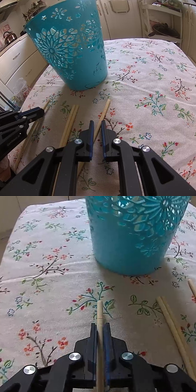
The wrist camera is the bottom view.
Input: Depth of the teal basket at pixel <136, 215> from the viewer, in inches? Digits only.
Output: 4.0
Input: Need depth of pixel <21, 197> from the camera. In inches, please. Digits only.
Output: 30.0
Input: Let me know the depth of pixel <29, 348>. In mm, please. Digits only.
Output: 124
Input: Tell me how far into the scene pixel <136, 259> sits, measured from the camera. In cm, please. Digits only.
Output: 15.0
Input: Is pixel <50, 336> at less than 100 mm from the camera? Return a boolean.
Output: False
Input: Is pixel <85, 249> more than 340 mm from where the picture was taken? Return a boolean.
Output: False
